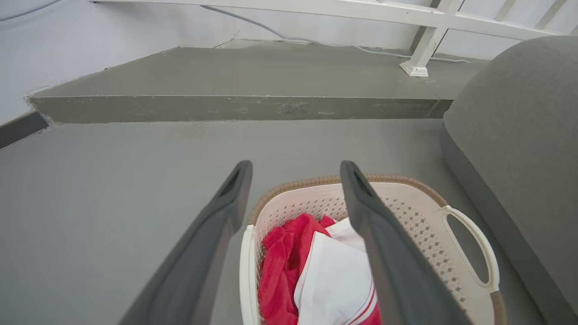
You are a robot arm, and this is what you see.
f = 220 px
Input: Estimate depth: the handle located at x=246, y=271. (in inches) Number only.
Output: 8.2
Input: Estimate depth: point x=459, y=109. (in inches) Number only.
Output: 18.1
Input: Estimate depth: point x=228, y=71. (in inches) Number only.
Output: 23.0
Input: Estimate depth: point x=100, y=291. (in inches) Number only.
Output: 12.2
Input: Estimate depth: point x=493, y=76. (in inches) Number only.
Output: 15.6
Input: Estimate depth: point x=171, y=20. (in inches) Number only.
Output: 23.5
